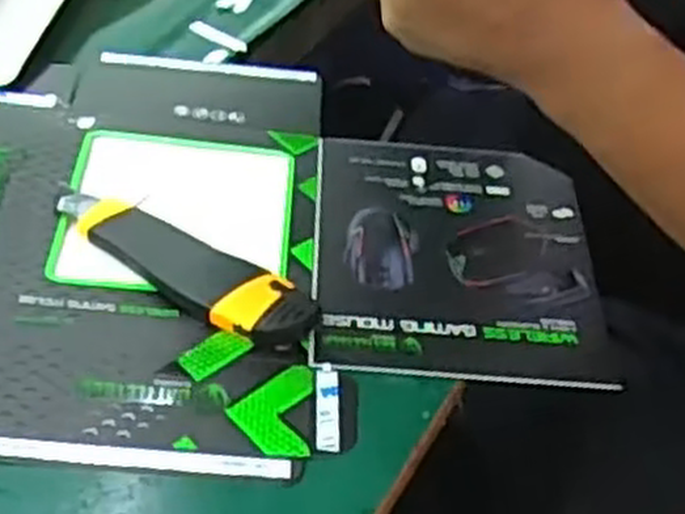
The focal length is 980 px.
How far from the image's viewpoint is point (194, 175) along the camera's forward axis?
57.8 centimetres

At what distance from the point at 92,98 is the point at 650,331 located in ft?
1.33

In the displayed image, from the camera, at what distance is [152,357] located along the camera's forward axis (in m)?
0.48

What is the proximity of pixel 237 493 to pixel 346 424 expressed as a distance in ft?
0.21

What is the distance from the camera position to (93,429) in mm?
452

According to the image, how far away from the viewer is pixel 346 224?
56.1 cm

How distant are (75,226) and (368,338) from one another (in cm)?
17.2

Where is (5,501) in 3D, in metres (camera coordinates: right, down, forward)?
(-0.148, 0.107, 0.424)

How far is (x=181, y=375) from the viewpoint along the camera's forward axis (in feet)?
1.57

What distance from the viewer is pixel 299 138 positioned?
60.9 centimetres

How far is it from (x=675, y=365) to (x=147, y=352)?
37.7cm

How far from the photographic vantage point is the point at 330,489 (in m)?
0.45

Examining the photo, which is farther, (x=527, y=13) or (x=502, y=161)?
(x=502, y=161)

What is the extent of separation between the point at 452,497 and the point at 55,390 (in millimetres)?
356

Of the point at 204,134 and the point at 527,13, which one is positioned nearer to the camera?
the point at 527,13

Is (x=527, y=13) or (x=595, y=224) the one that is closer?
(x=527, y=13)

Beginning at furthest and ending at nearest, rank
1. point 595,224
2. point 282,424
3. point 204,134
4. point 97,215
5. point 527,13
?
1. point 595,224
2. point 204,134
3. point 97,215
4. point 282,424
5. point 527,13

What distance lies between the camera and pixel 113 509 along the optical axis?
429mm

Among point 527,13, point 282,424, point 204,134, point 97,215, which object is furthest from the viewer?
point 204,134

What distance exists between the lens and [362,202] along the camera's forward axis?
0.58 metres

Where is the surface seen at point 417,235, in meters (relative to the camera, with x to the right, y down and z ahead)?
(0.043, -0.012, 0.563)

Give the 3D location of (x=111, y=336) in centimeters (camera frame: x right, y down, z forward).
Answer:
(-11.6, 4.0, 48.8)

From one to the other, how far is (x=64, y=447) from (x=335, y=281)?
0.550 feet
